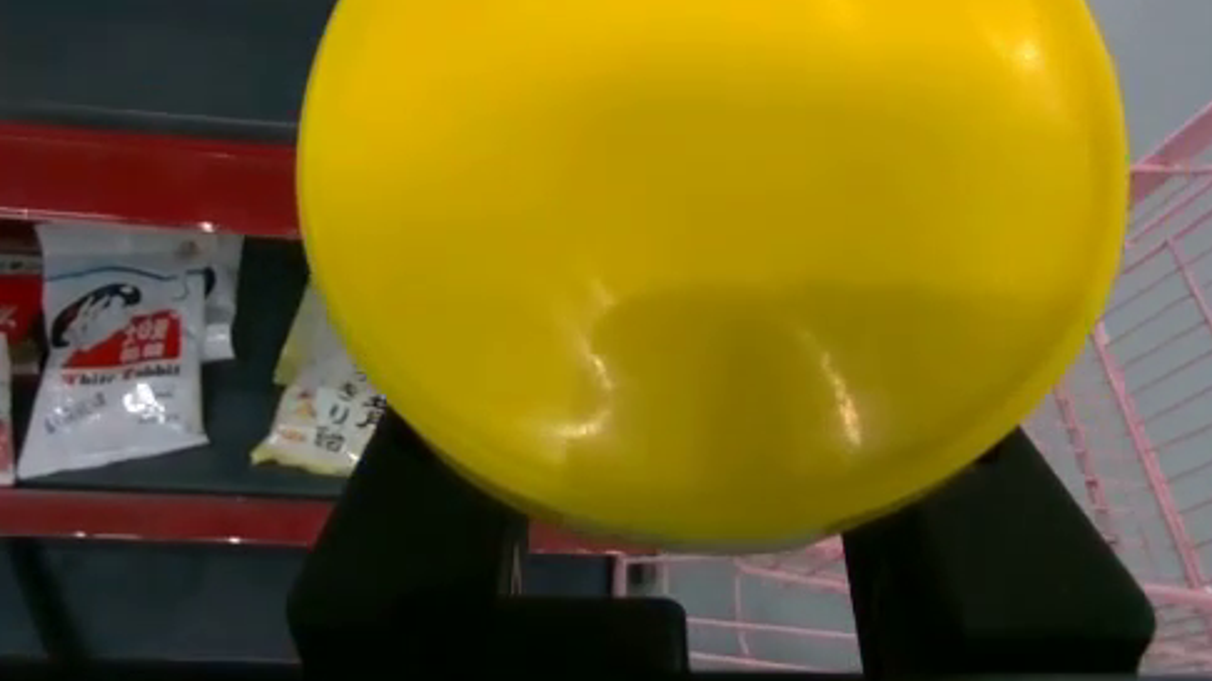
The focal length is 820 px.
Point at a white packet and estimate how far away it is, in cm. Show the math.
Pixel: (115, 415)
Endpoints: (48, 351), (198, 361)
Span in the image = √((198 - 48)² + (361 - 351)²) = 150 px
Real span ≈ 11.8 cm
Distance from the camera = focal length × real span / span in the image = 820 × 11.8 / 150 = 64.5 cm
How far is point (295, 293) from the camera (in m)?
0.772
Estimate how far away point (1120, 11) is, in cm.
234.3
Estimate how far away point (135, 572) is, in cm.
98.6
